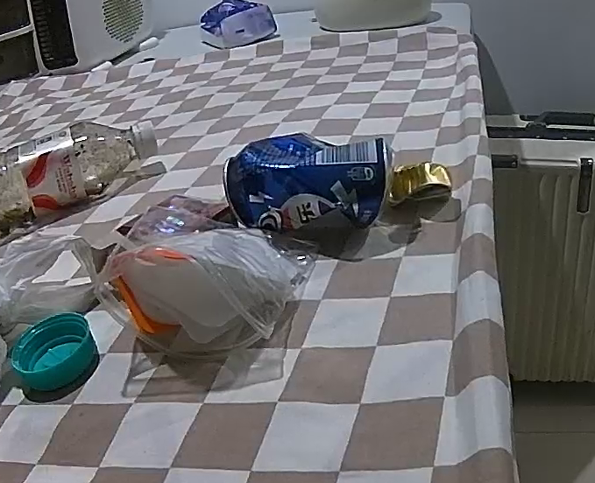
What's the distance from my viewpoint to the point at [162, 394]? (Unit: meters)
About 0.320m.
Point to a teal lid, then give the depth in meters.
[53, 352], 0.361m
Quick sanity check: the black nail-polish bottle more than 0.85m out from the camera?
Not found.
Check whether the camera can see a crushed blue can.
Yes.
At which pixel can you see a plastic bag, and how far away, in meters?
[205, 293], 0.328m
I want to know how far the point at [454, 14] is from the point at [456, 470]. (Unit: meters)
About 0.912m.
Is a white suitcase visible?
Yes.
